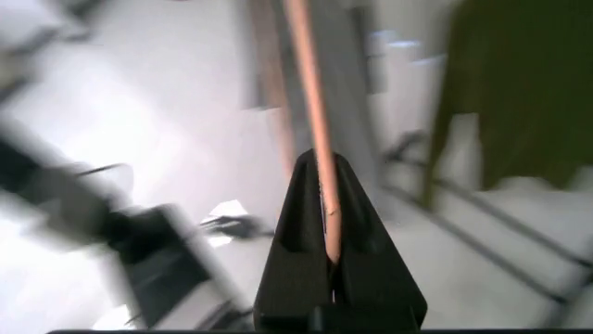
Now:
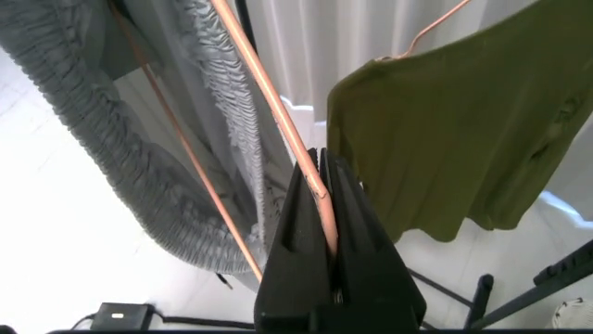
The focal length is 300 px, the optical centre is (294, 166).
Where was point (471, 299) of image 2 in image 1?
[585, 259]
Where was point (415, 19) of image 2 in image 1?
out of view
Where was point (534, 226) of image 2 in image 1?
out of view
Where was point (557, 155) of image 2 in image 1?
out of view
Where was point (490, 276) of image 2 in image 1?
out of view
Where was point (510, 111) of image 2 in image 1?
out of view
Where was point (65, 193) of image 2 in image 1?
[187, 123]
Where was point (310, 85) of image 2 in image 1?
[417, 15]
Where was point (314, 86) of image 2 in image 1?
[422, 16]
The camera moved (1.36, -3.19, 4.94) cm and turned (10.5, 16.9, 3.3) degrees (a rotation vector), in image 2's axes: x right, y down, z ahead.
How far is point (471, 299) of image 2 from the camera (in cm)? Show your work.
Same point in image 1: (585, 259)
Lens distortion: too large to triangulate
Estimated depth ≈ 102.4 cm
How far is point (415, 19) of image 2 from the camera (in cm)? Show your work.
Same point in image 1: out of view, so can't triangulate
Estimated depth ≈ 100.2 cm
